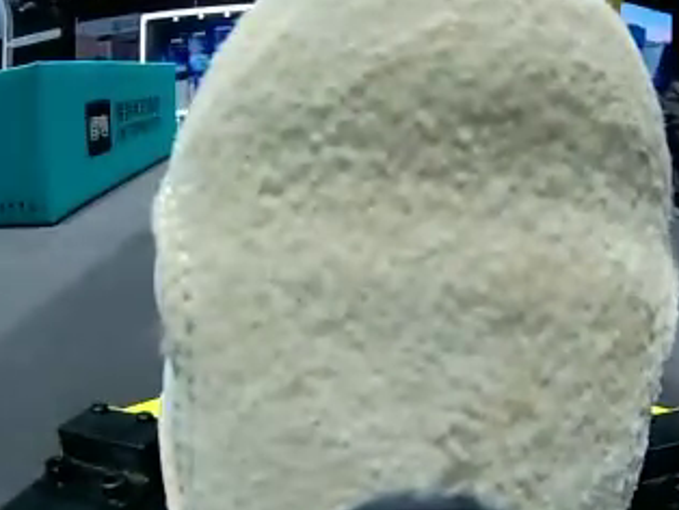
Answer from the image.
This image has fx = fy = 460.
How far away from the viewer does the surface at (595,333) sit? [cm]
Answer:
I'd estimate 4.5 centimetres.
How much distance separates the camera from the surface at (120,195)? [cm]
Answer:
44.2 centimetres or so.
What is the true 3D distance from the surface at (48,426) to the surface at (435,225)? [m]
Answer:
Looks like 0.164 metres.
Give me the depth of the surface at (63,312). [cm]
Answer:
That's 21.5 centimetres.
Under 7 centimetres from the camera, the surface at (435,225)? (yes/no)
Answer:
Yes
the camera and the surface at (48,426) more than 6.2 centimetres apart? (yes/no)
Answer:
Yes
